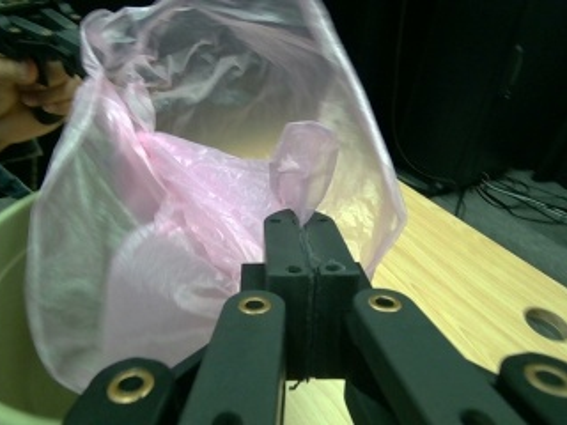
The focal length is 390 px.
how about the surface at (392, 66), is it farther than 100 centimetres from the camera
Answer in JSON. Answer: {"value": true}
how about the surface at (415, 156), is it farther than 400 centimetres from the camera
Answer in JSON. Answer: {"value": false}
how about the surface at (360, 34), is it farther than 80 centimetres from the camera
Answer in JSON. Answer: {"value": true}
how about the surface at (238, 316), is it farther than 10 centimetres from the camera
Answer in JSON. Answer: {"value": false}
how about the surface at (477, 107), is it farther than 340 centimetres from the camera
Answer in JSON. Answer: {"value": false}
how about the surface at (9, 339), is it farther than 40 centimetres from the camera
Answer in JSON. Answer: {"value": false}
